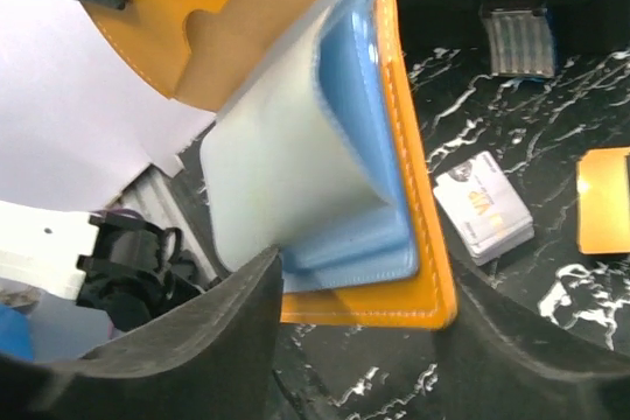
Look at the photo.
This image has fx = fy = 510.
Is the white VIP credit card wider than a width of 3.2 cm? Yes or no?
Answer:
yes
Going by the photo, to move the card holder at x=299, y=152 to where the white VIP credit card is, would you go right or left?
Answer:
right
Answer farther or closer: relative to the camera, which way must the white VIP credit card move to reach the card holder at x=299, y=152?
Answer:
closer
